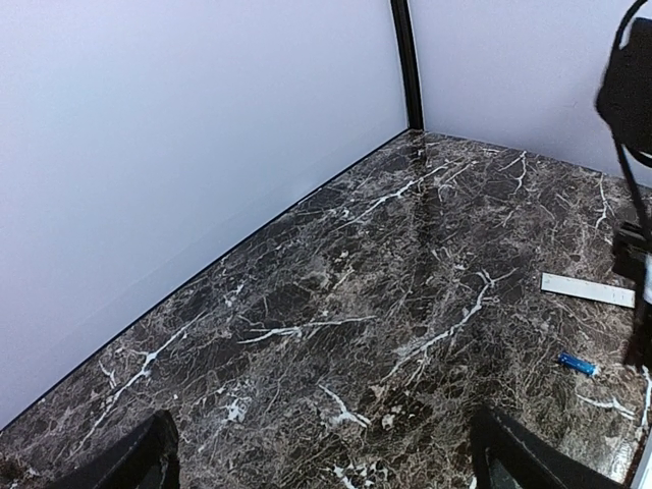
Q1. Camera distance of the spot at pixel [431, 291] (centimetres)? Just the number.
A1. 41.0

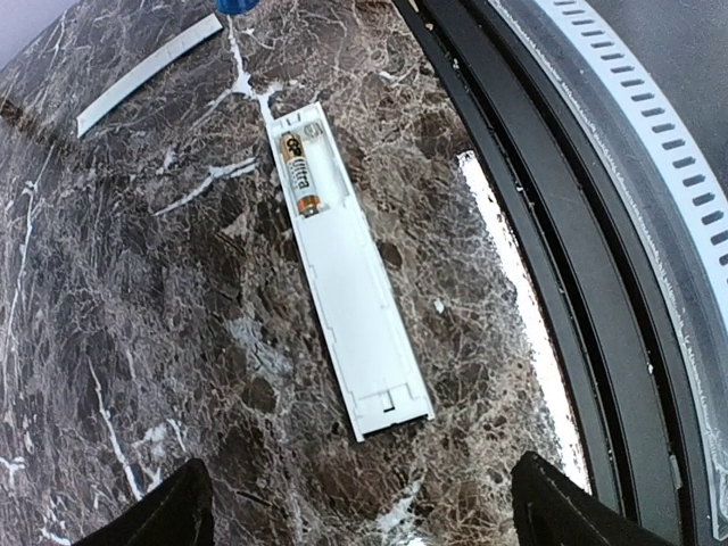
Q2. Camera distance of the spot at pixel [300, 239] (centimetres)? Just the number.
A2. 15.7

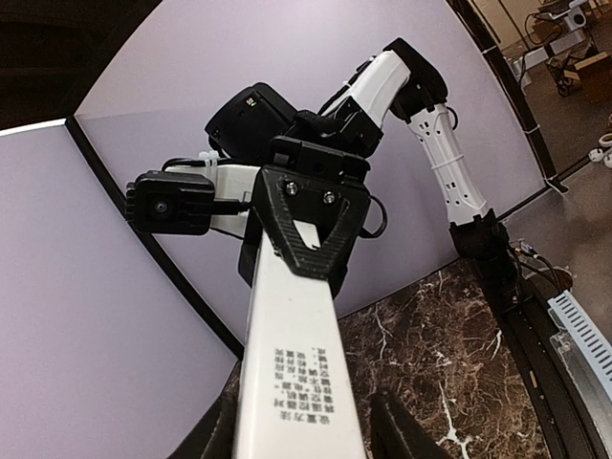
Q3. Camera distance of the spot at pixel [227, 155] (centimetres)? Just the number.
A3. 27.3

